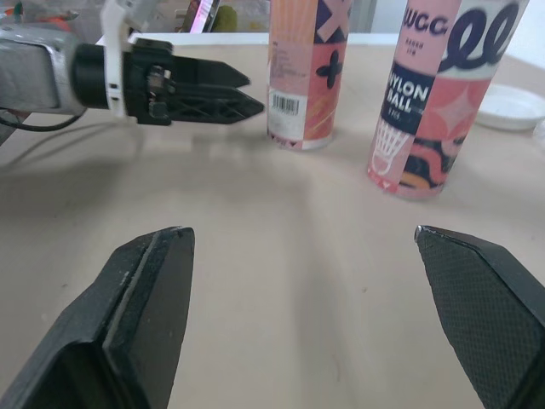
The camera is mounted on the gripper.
The spot at pixel (419,189) has a depth from the camera of 0.25 meters.
The camera's distance to the spot at pixel (461,197) comes out to 0.26 meters.
The direct distance between the spot at pixel (15,152) and the spot at pixel (419,189) works out to 0.34 meters.
In the comparison between the spot at pixel (114,138) and the spot at pixel (37,46), the closer to the camera is the spot at pixel (37,46).
The camera's distance to the spot at pixel (362,377) comes out to 0.15 meters.
The straight-line distance between the spot at pixel (362,377) and the spot at pixel (114,138) is 0.29 meters.
